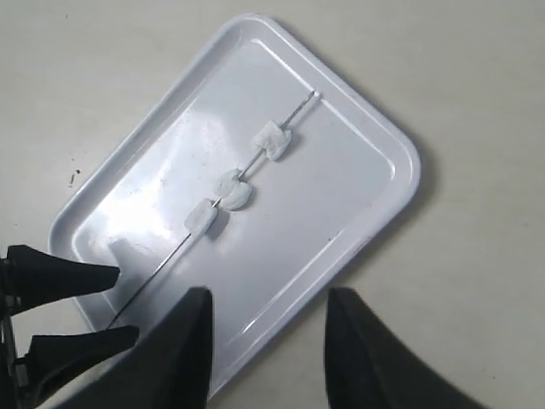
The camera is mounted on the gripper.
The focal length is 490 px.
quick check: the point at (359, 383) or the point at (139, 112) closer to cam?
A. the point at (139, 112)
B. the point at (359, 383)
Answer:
B.
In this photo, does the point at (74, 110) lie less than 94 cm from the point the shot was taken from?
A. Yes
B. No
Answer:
A.
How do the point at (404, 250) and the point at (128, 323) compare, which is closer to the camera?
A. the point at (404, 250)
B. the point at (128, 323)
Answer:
A.
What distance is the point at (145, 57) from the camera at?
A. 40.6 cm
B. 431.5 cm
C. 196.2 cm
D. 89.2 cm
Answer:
A.
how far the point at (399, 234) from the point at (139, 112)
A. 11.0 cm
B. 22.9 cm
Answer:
B.
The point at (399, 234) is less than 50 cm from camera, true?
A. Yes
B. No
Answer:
A.
